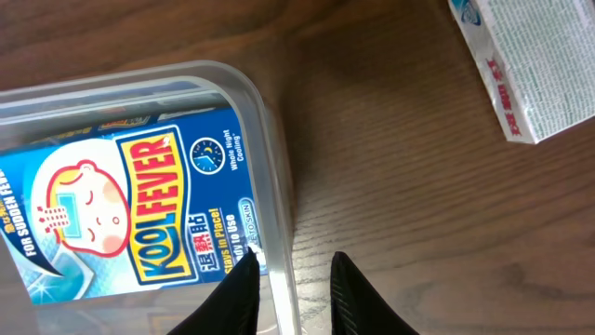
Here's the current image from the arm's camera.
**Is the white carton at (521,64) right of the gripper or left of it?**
right

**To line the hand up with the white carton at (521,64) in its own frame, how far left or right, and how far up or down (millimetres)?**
113 millimetres to the right and 55 millimetres up

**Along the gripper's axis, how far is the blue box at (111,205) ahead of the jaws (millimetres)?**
approx. 83 millimetres

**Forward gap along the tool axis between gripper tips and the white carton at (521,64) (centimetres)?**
approx. 8.7 centimetres

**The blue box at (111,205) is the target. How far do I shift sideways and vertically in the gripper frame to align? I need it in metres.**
0.112 metres to the left and 0.026 metres down

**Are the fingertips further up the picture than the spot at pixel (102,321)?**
yes

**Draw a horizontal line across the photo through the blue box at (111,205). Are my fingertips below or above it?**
below

